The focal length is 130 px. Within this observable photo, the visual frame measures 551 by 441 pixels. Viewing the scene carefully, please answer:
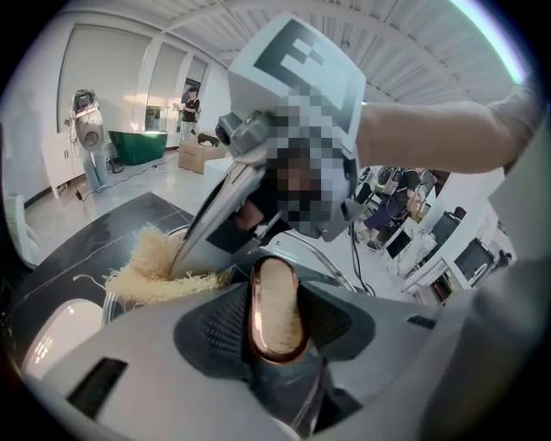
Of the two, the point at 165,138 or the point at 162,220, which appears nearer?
the point at 162,220

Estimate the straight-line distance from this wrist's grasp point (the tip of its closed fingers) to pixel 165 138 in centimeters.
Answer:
330.8

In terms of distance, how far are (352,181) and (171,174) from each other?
2.472 meters

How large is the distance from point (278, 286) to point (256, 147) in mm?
89

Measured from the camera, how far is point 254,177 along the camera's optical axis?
0.072m

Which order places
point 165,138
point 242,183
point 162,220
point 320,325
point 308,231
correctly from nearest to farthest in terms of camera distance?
point 320,325, point 242,183, point 308,231, point 162,220, point 165,138

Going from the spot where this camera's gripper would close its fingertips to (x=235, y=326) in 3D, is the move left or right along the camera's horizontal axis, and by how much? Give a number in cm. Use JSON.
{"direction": "left", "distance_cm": 2.8}

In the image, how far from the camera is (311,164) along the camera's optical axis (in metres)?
0.068

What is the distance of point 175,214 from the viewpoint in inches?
7.68

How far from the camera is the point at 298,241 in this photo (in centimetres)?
23.3

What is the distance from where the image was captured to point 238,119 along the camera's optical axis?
9.4 centimetres

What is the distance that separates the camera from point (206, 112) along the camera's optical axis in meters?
2.958

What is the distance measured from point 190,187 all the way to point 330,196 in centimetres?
200.2

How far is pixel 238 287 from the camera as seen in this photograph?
0.219 feet

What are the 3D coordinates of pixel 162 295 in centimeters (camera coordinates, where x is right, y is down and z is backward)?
(-9.6, 6.5, -8.1)

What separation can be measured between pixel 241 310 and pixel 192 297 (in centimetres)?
2.9

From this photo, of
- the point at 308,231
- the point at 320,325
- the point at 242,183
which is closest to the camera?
the point at 320,325

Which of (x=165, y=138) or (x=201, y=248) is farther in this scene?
(x=165, y=138)

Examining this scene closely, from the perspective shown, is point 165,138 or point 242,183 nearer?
point 242,183

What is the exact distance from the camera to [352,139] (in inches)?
2.61

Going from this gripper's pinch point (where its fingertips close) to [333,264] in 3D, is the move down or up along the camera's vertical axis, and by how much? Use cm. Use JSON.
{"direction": "down", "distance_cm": 2.6}

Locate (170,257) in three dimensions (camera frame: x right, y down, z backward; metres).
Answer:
(-0.094, 0.035, -0.097)

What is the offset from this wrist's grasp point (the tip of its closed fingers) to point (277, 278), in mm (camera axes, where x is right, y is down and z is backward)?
(-6, -16, 33)

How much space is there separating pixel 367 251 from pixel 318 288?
2.288m

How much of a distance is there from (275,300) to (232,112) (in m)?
0.146

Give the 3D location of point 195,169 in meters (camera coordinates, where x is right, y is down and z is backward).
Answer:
(-1.351, -0.863, -1.959)

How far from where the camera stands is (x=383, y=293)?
1181 millimetres
